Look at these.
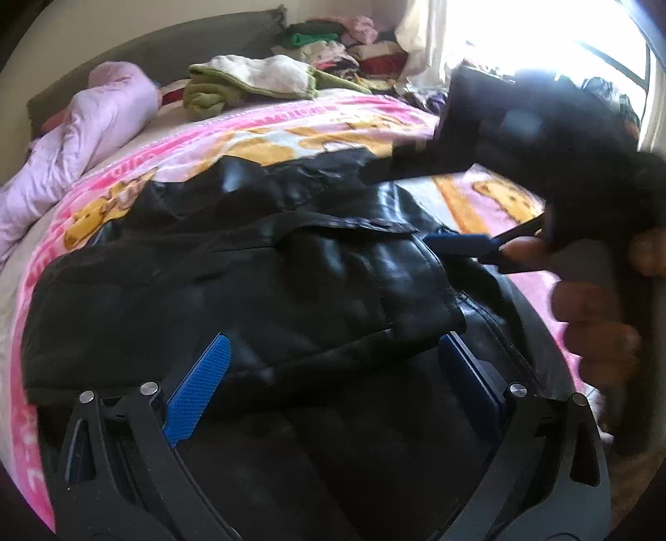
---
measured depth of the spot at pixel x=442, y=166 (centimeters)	9.7
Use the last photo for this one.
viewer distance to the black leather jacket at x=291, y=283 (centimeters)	16.0
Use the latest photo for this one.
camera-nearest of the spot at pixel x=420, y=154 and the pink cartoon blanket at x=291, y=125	spot at pixel x=420, y=154
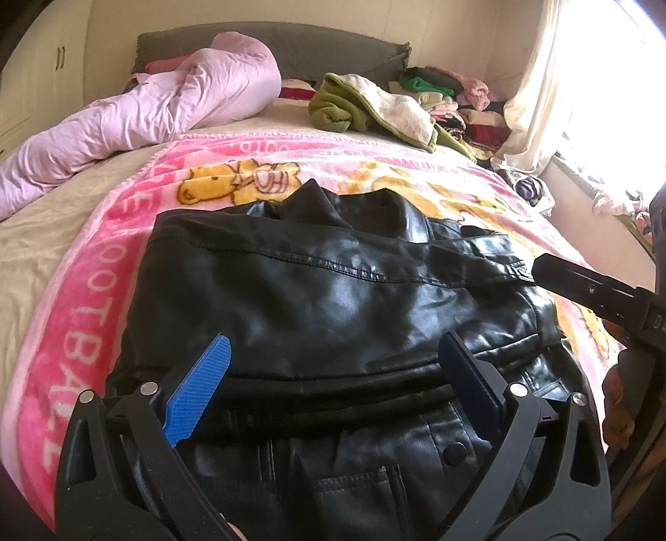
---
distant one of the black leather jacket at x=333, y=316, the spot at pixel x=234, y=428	black leather jacket at x=333, y=316
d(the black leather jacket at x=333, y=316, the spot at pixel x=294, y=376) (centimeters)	5.9
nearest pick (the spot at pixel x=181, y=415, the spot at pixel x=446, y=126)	spot at pixel x=181, y=415
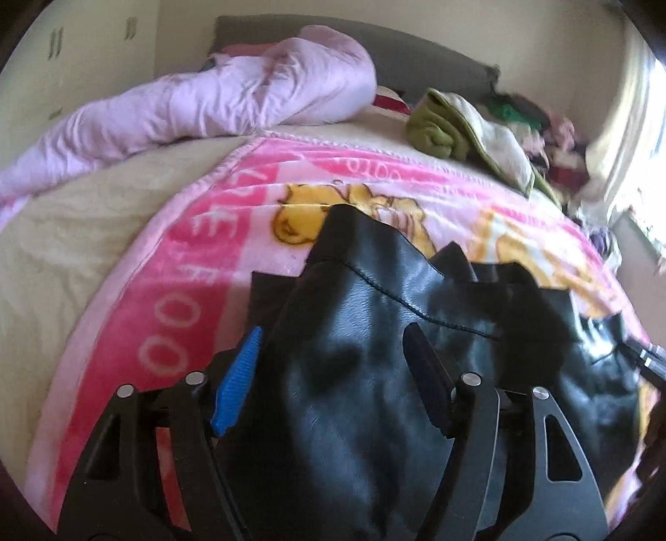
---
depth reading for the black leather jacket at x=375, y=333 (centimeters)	12.6
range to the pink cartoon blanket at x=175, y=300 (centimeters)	17.9
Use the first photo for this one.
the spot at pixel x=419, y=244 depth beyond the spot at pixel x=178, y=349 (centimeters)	3.1
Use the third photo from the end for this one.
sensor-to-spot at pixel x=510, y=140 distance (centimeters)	6.9
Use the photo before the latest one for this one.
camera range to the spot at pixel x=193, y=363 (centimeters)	7.9
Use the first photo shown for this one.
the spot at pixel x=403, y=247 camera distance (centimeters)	16.4
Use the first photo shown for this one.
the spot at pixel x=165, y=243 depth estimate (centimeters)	19.9
